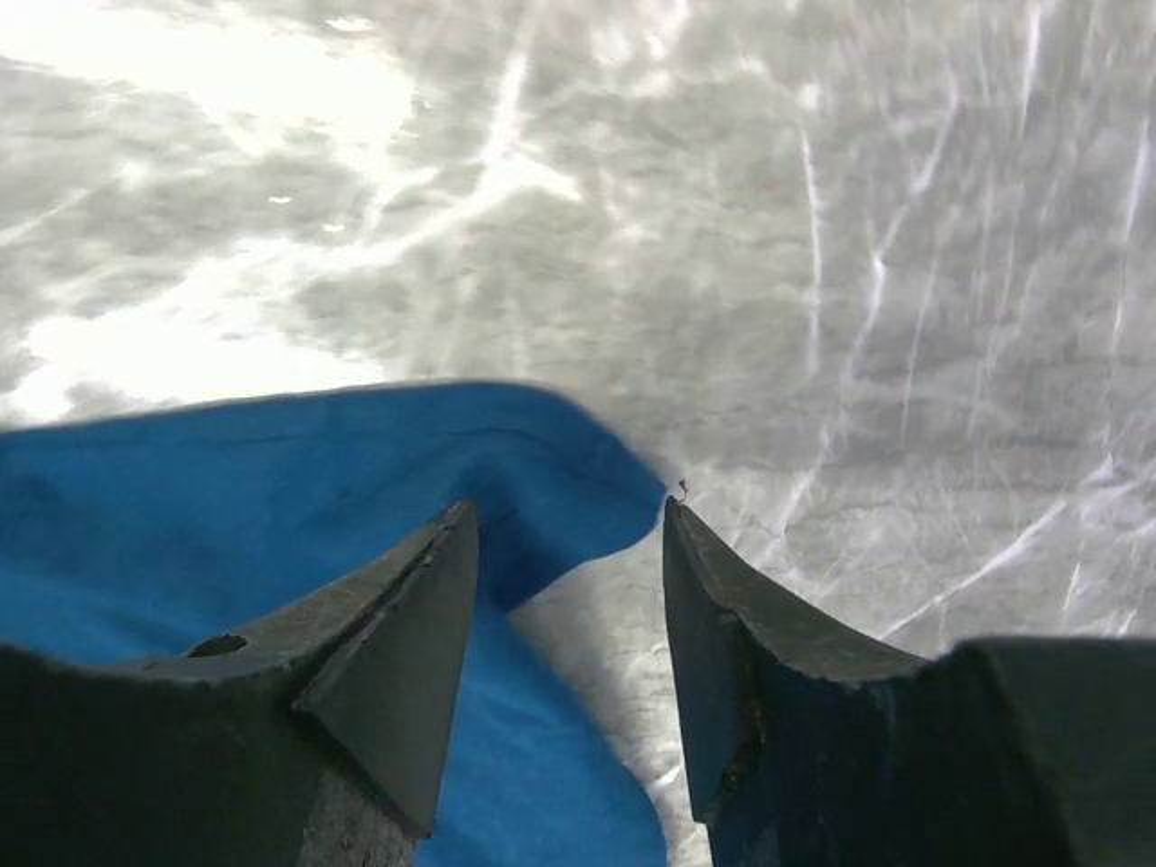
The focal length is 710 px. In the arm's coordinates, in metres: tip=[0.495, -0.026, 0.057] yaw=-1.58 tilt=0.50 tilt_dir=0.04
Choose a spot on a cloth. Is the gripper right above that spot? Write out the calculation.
Cloth: pixel (158, 531)
Where the gripper would land: (576, 445)
Error right in the image ≈ -0.116 m
Error up in the image ≈ -0.026 m
Image right, in the arm's axes = (cos(yaw), sin(yaw)) = (cos(-1.58), sin(-1.58)) = (-0.009, -1.000)
Image up, in the arm's axes = (-sin(yaw), cos(yaw)) = (1.000, -0.009)
Move = error right × image right + error up × image up = -0.116 × (-0.009, -1.000) + (-0.026) × (1.000, -0.009) = (-0.025, 0.116) m
Goal = tip + move = (0.495, -0.026) + (-0.025, 0.116) = (0.470, 0.090) m
Length of the move = √((-0.025)² + 0.116²) = 0.119 m
Lined up (within 0.02 m)? 0.119 ≥ 0.02, so no
